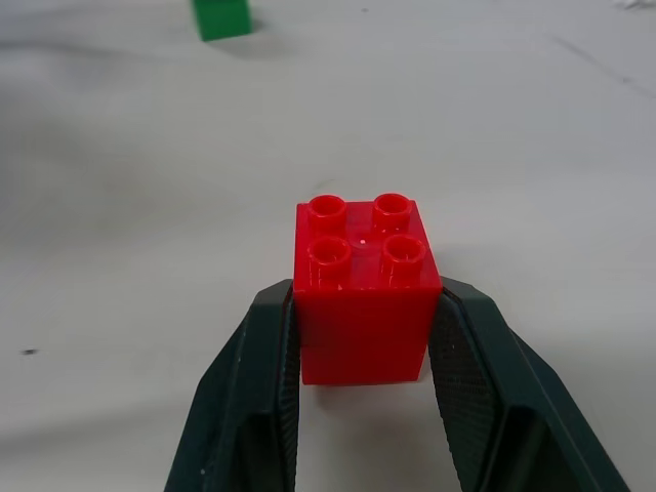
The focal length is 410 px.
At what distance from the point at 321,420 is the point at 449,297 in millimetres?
43

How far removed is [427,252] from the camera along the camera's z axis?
8.8cm

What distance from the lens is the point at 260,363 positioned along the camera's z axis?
6.4 cm

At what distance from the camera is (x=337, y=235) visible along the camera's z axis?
92mm

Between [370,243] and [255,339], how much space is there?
0.035 metres

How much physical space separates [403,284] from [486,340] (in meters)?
0.020

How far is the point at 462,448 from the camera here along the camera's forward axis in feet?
0.231

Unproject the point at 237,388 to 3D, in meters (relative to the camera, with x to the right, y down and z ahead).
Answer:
(-0.013, 0.022, 0.060)

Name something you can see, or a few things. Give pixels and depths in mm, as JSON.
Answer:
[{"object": "red cube", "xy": [364, 297], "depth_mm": 81}]

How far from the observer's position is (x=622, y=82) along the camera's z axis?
212mm

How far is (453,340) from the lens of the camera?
7.4 cm

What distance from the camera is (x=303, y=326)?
0.086 metres

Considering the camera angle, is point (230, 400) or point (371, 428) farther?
point (371, 428)

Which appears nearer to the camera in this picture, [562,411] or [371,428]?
[562,411]

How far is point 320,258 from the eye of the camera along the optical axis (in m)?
0.084

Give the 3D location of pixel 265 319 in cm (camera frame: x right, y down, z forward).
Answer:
(-1.0, 1.3, 7.2)

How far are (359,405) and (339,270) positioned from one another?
0.038 meters

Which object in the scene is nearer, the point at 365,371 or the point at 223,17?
the point at 365,371
